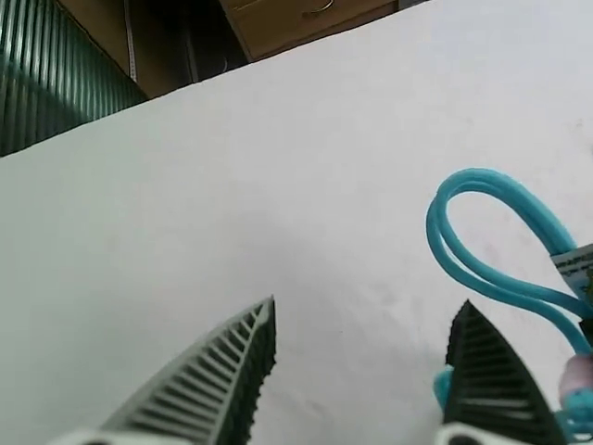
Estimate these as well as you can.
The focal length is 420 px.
Query: From this vantage point, how far off is the spot at pixel (150, 407)? Tell me briefly.
Result: Close to 3.3 in.
Query: Could you estimate how far the spot at pixel (148, 399) is from the camera? Tell me briefly.
Result: 3.4 in.
Query: Say which is nearer to the lens: the spot at pixel (454, 394) or the spot at pixel (547, 269). Answer in a sentence.
Result: The spot at pixel (454, 394) is closer.
Query: Distance from the spot at pixel (150, 407) to the spot at pixel (547, 269)? Answer in a sentence.
Result: They're about 12.2 in apart.
Query: How much is the distance from the spot at pixel (148, 399) to the spot at pixel (581, 107)? Answer in a sentence.
Result: That's roughly 15.6 in.
